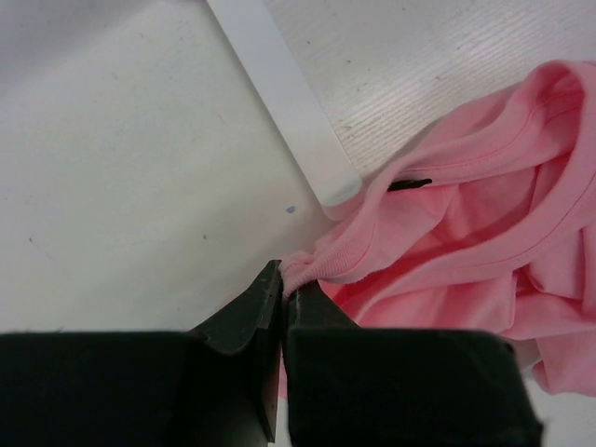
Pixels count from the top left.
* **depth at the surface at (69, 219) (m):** 0.249
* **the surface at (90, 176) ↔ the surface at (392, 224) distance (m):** 0.202
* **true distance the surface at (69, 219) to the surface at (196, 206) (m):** 0.090
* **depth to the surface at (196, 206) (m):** 0.244
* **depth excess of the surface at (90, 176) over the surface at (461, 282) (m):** 0.056
